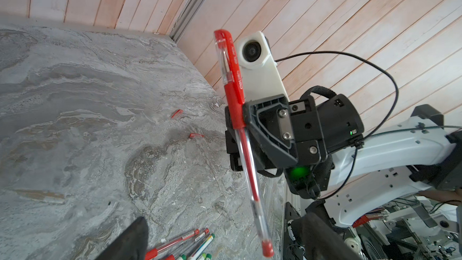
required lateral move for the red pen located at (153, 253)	left
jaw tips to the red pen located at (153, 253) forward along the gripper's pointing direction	0.086 meters
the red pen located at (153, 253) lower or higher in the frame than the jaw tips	lower
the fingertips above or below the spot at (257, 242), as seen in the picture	above
